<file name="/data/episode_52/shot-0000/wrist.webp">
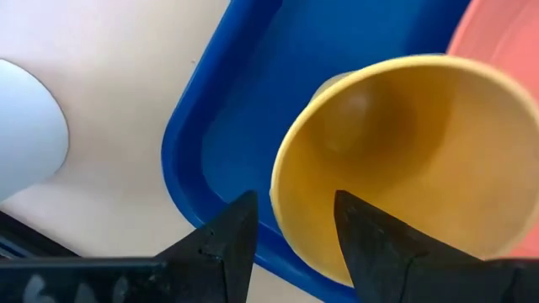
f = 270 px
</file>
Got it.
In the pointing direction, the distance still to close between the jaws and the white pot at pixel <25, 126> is 9 cm.
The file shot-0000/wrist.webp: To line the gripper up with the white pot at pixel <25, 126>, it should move 19 cm to the left and 1 cm up.
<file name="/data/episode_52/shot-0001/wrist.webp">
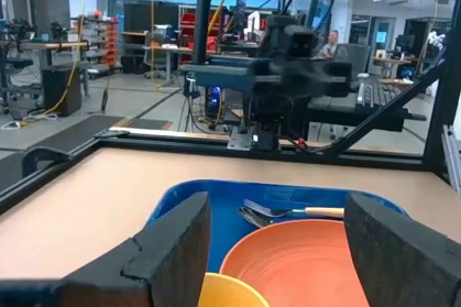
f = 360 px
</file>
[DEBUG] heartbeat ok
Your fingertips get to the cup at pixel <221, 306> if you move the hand 3 cm to the left, 16 cm down and 12 cm forward.
